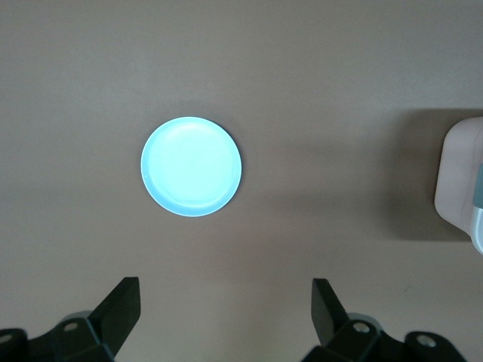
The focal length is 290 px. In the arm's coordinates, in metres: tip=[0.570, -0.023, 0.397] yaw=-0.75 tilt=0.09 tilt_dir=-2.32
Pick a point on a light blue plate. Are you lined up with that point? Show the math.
Light blue plate: pixel (190, 157)
Where the gripper would land: (238, 181)
Gap right in the image ≈ -0.088 m
Gap up in the image ≈ 0.043 m
Image right, in the arm's axes = (cos(yaw), sin(yaw)) = (cos(-0.75), sin(-0.75)) = (0.732, -0.682)
Image up, in the arm's axes = (-sin(yaw), cos(yaw)) = (0.682, 0.732)
Move = gap right × image right + gap up × image up = -0.088 × (0.732, -0.682) + 0.043 × (0.682, 0.732) = (-0.035, 0.091) m
Goal = tip + move = (0.570, -0.023) + (-0.035, 0.091) = (0.535, 0.068) m
Length of the move = √((-0.035)² + 0.091²) = 0.097 m
Lined up (within 0.02 m)? 0.097 ≥ 0.02, so no
